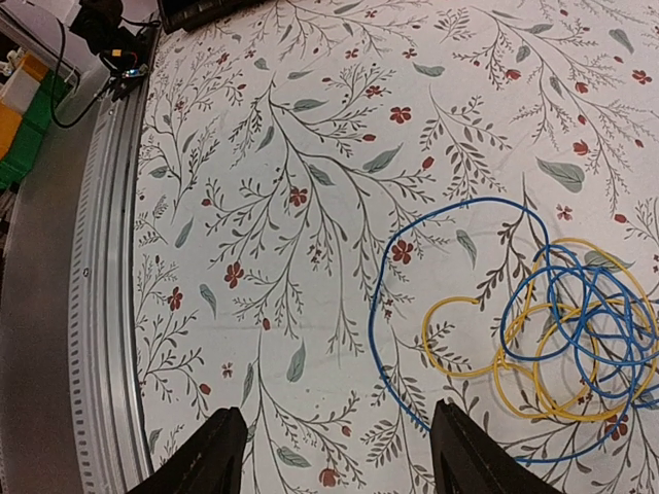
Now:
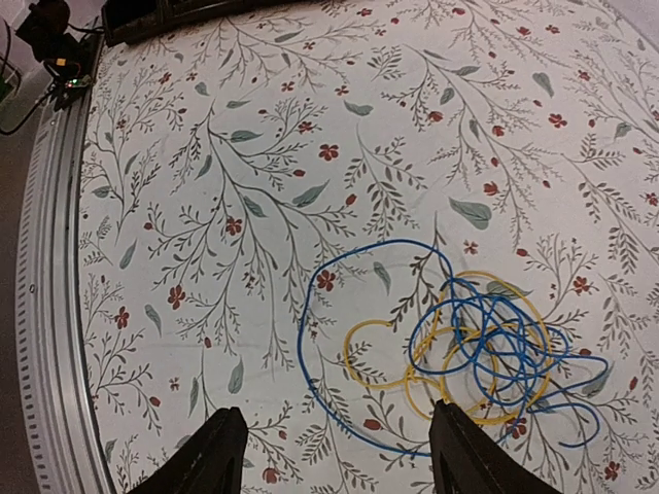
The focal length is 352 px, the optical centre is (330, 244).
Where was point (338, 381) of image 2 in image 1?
[414, 368]
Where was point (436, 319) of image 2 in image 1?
[528, 295]
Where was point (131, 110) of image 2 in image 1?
[189, 92]
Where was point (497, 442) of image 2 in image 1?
[593, 444]
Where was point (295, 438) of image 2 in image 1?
[360, 436]
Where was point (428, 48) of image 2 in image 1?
[497, 9]
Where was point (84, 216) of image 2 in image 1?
[141, 197]
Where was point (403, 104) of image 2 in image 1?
[476, 63]
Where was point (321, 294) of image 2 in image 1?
[397, 268]
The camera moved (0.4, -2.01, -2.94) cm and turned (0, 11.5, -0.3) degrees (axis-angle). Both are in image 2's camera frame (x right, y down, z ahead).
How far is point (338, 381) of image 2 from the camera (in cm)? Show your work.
Match in image 1: (414, 368)
Lens distortion: too large to triangulate
Estimated depth ≈ 21.6 cm
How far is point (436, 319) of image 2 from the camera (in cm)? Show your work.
Match in image 1: (528, 295)
Lens distortion: too large to triangulate
Estimated depth ≈ 21.5 cm
